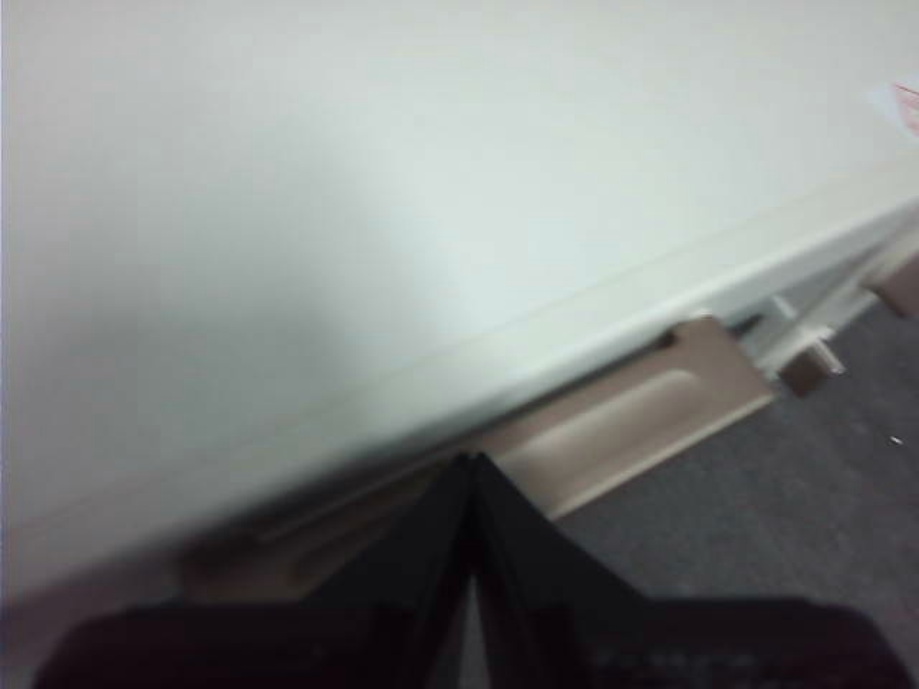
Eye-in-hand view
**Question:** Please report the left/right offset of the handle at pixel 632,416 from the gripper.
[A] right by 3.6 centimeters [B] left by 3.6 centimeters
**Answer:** [A] right by 3.6 centimeters

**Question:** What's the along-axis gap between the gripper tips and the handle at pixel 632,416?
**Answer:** 2.8 centimeters

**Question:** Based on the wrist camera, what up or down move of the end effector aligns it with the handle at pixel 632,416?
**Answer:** Up by 0.4 centimeters

